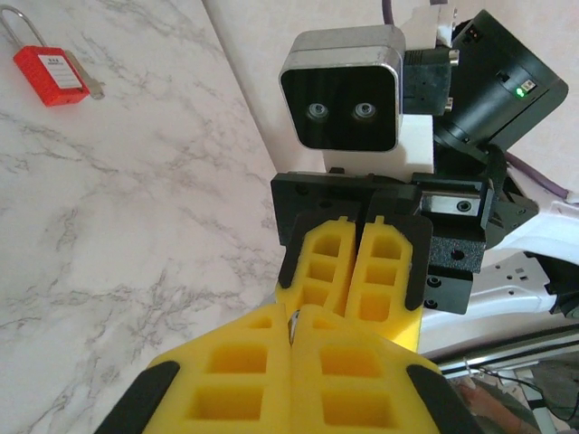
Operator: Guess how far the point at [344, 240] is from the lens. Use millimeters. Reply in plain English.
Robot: From the lens, the point at [344, 240] is about 141 millimeters away.
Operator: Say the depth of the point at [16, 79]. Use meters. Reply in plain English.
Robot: The camera is separated from the point at [16, 79] by 0.292 meters.
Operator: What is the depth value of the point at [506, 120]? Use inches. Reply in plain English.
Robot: Looking through the camera, the point at [506, 120] is about 7.8 inches away.
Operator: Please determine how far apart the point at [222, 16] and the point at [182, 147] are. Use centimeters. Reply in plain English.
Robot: The point at [222, 16] and the point at [182, 147] sit about 50.9 centimeters from each other.
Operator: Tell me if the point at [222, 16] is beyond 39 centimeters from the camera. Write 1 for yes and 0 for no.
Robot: 1
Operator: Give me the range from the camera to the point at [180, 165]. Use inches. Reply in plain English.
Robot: The distance between the lens and the point at [180, 165] is 18.0 inches.
